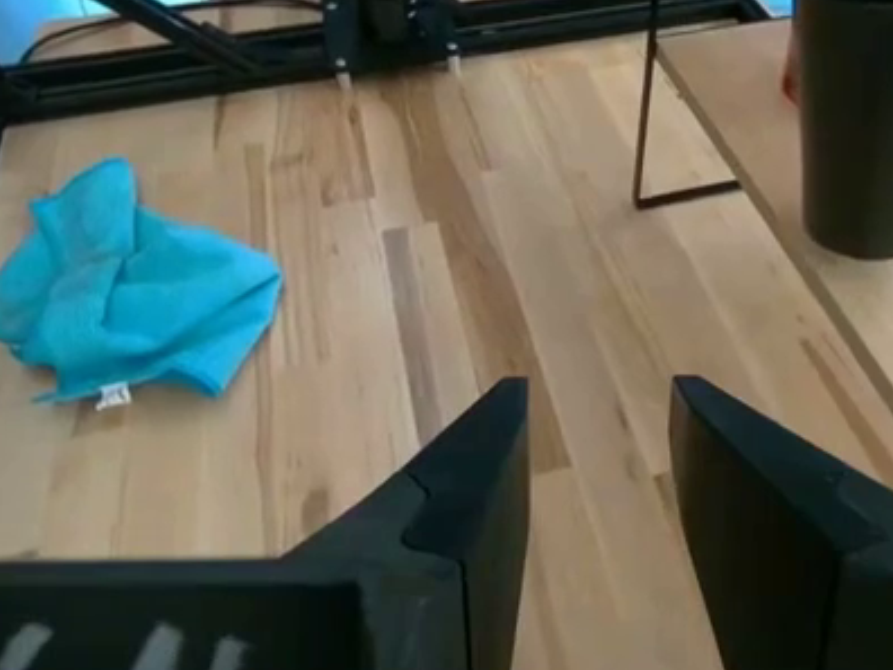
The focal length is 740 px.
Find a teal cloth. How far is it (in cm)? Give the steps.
Pixel: (127, 301)
Edges: (56, 399), (175, 221)
Size in the image = √((175 − 56)² + (399 − 221)²) = 214 px
Physical size ≈ 14.0 cm
Distance = focal length × physical size ÷ size in the image = 740 × 14.0 ÷ 214 = 48.4 cm
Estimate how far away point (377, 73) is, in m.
0.727
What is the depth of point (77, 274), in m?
0.498
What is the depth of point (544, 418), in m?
0.472
